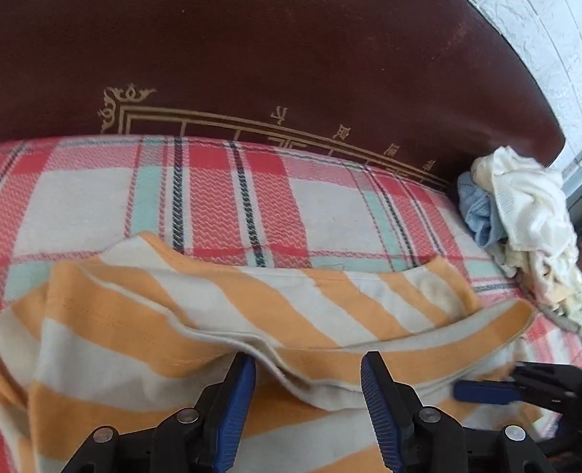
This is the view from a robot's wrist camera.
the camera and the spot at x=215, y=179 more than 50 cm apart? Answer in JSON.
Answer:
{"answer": false}
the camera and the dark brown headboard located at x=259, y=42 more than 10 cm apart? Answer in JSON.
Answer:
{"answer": true}
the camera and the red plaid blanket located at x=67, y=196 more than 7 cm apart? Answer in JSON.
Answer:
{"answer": true}
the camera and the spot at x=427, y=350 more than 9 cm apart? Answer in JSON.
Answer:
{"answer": true}
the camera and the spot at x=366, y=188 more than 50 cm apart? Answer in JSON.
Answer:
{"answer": false}
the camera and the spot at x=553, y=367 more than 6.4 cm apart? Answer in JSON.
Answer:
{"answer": true}
